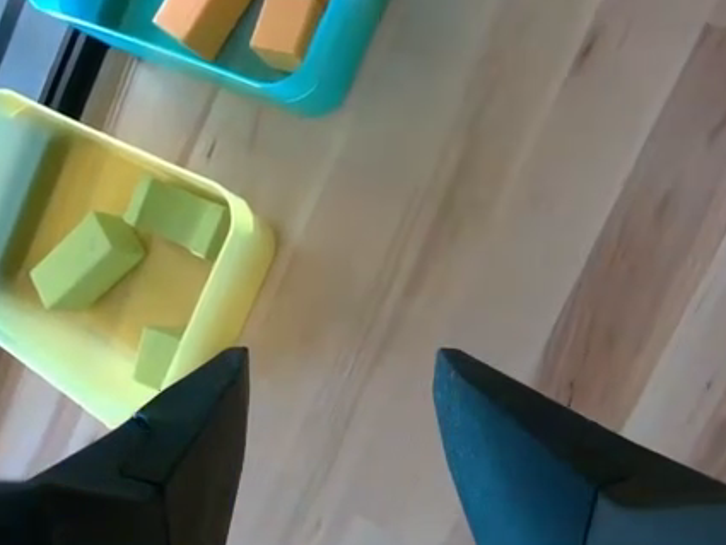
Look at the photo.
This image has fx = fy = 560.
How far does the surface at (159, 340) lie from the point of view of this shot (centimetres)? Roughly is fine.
29 cm
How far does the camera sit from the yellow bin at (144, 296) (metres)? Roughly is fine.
0.32 m
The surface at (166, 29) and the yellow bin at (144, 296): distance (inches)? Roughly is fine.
6 in
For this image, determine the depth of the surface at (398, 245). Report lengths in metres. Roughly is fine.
0.28 m
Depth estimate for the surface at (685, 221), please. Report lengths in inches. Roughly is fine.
10 in
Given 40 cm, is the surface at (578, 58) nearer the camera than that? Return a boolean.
True
